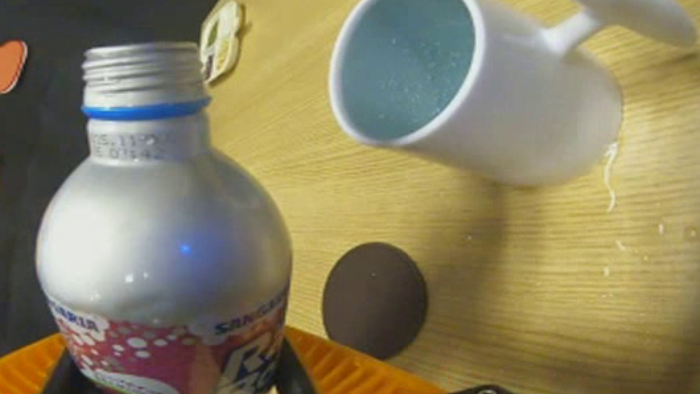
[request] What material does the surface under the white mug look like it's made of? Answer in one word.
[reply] Wood
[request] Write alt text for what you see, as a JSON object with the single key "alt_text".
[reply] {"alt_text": "A silver bottle without a cap, a white mug and a dark round disc, seen close up from a robot's camera"}
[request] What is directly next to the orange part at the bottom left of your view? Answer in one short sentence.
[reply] An open silver bottle with a colourful label is next to it.
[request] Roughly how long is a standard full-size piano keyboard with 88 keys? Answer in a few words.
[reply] About 1.2 metres
[request] How far is the round dark brown coaster at 374,299 to the silver bottle at 164,243?
[reply] 146 millimetres
